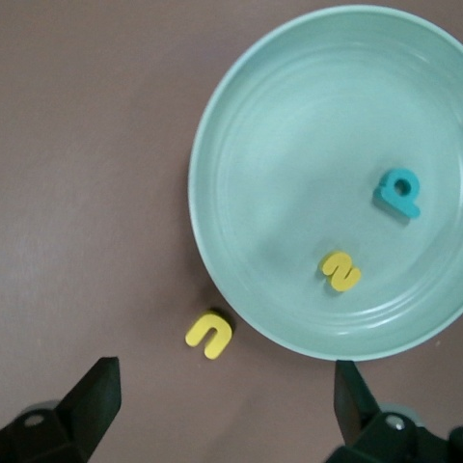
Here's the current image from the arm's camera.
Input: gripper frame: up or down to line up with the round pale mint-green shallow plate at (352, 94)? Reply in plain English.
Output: In the gripper frame, the vertical direction toward the round pale mint-green shallow plate at (352, 94) is up.
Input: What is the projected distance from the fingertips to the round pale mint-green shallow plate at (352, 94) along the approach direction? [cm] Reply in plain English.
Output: The fingertips would draw even with the round pale mint-green shallow plate at (352, 94) after a forward move of 7.7 cm.
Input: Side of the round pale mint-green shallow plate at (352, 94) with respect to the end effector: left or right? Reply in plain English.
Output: For alignment with the round pale mint-green shallow plate at (352, 94), the direction of travel is right.
